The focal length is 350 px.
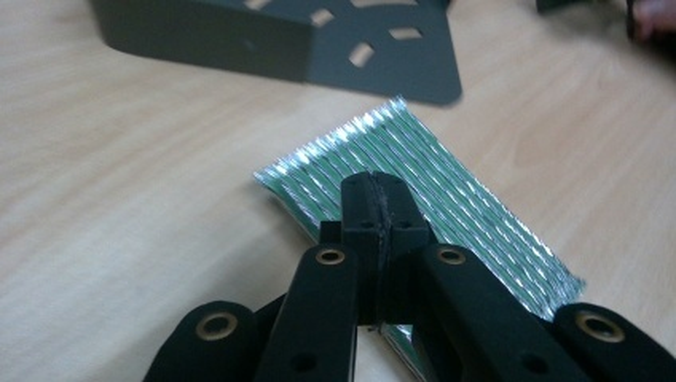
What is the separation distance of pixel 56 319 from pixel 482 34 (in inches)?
12.05

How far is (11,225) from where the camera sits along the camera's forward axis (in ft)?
0.448

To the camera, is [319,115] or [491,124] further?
[491,124]

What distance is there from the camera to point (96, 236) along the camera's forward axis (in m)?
0.140

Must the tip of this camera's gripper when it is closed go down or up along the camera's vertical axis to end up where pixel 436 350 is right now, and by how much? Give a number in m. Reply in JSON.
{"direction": "down", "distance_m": 0.025}

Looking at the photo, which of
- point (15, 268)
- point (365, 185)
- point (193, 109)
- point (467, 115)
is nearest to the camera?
point (365, 185)

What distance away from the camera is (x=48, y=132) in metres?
0.159

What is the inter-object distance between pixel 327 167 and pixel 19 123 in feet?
0.470

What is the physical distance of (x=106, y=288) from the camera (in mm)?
131

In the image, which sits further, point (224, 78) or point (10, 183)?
point (224, 78)

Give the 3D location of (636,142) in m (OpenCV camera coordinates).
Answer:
(0.205, -0.034, 0.236)

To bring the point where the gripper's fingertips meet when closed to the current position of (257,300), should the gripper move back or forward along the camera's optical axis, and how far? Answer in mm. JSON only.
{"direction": "forward", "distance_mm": 26}

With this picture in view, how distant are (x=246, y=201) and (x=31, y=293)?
0.085 meters

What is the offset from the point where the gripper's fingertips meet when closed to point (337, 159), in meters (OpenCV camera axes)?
(-0.010, -0.023, 0.055)

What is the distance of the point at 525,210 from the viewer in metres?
0.188

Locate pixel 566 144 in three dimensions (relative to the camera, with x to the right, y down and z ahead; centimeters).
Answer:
(14.7, -3.1, 22.2)

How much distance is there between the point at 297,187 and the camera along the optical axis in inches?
6.15

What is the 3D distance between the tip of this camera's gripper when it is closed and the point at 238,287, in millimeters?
65

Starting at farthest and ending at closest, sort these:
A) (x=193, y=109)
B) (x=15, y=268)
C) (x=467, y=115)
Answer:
(x=467, y=115)
(x=193, y=109)
(x=15, y=268)

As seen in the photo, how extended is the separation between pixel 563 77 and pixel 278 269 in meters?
0.255

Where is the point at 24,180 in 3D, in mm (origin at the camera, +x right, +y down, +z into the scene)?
(-133, -5, 146)

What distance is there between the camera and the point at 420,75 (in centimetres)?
22.4

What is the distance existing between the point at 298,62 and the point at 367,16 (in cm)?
9.0

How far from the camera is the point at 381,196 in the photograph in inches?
3.85

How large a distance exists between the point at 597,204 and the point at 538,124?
0.199 feet

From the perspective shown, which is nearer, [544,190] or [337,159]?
[337,159]

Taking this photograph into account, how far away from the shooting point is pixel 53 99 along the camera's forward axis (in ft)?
0.551
